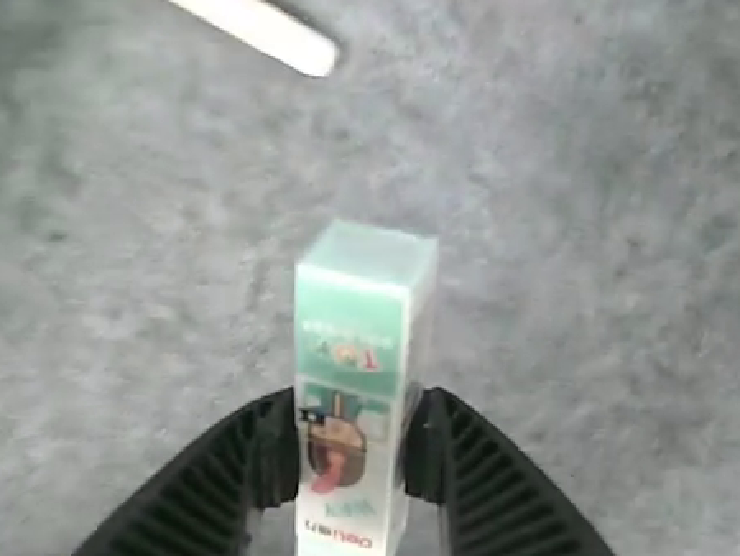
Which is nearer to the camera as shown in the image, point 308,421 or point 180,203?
point 308,421

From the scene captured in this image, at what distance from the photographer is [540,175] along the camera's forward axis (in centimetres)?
23.4

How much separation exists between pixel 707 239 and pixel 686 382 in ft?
0.167

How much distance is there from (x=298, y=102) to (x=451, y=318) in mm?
85

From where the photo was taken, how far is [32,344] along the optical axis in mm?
246

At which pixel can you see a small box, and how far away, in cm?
[362, 311], 11.0 cm

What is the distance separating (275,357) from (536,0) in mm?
139

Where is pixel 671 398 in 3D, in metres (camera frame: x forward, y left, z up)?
(0.255, -0.106, -0.042)

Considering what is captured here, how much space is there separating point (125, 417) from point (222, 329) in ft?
0.150

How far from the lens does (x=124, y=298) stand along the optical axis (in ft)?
0.796

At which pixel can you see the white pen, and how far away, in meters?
[240, 22], 0.212 meters

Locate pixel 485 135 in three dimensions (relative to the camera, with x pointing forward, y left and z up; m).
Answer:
(0.230, -0.036, 0.044)

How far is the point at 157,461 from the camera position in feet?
0.848

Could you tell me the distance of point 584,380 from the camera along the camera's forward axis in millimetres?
253

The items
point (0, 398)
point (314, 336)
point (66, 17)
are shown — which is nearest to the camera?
point (314, 336)

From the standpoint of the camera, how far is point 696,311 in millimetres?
247

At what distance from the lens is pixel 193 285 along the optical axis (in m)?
0.242

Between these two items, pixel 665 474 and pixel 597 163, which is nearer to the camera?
pixel 597 163

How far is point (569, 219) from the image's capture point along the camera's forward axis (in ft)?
0.781

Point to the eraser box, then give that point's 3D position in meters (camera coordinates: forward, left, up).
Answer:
(362,344), at (0.113, 0.001, -0.010)
